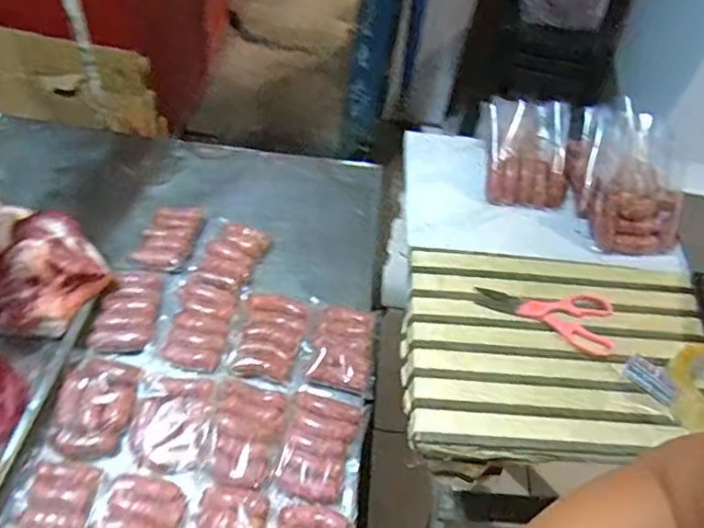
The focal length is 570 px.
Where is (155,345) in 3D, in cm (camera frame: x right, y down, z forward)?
(-26.9, 11.2, 78.6)

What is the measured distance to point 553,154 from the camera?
0.962 metres

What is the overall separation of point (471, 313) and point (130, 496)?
0.495 metres

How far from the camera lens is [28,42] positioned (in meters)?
1.655

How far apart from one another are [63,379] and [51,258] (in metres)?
0.155

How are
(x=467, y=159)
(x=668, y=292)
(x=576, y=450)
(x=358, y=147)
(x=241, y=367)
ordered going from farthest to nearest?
(x=358, y=147)
(x=467, y=159)
(x=668, y=292)
(x=241, y=367)
(x=576, y=450)

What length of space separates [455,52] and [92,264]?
4.899 ft

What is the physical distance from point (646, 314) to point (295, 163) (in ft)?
2.132

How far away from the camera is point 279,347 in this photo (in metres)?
0.802

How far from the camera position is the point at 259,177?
3.453 ft

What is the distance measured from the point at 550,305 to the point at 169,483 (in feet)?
1.840

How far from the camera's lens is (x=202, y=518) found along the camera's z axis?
0.648 metres

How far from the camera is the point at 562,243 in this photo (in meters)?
0.933

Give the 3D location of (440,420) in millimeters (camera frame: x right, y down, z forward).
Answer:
(108, 193, 704)

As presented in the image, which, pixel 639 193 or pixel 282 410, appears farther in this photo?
pixel 639 193

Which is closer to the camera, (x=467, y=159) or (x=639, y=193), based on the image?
(x=639, y=193)

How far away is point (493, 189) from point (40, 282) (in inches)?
27.49

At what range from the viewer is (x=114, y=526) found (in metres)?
0.632

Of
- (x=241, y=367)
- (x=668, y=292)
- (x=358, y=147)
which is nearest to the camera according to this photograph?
(x=241, y=367)

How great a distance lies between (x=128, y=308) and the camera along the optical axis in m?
0.807

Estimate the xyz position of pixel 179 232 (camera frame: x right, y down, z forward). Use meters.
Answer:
(-0.272, -0.050, 0.905)

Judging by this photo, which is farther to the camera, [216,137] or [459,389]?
[216,137]

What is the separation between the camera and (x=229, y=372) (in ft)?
2.553
